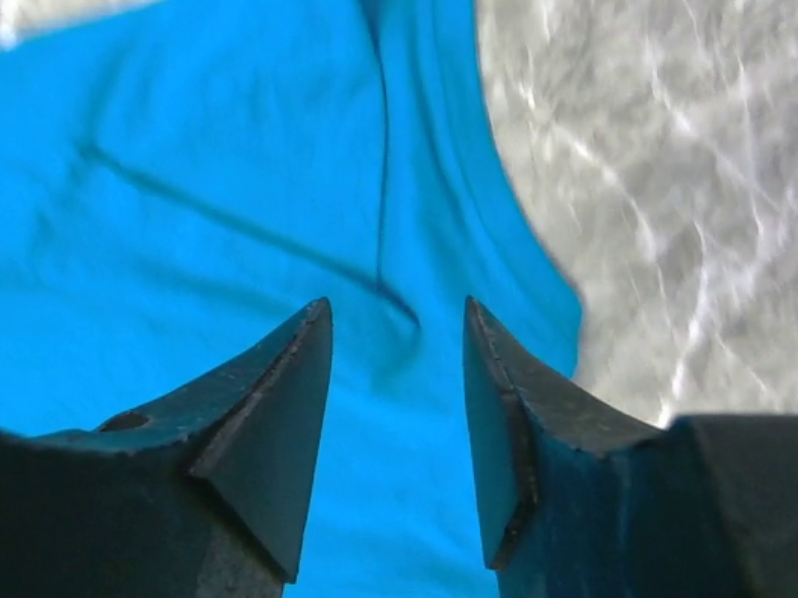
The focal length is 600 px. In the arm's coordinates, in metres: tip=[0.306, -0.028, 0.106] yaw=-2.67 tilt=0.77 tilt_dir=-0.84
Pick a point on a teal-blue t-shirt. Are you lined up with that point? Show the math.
Teal-blue t-shirt: at (227, 153)
Going straight down, the gripper lands at: (463, 255)
Error right in the picture ≈ -0.102 m
Error up in the picture ≈ 0.041 m
Picture right, in the arm's axes = (cos(yaw), sin(yaw)) = (cos(-2.67), sin(-2.67)) = (-0.891, -0.454)
Picture up, in the arm's axes = (-sin(yaw), cos(yaw)) = (0.454, -0.891)
Move = error right · picture right + error up · picture up = -0.102 · (-0.891, -0.454) + 0.041 · (0.454, -0.891) = (0.109, 0.010) m
Goal = tip + move = (0.306, -0.028) + (0.109, 0.010) = (0.415, -0.018) m
Distance to move = √(0.109² + 0.010²) = 0.109 m
Lined up (within 0.02 m)? 0.109 ≥ 0.02, so no
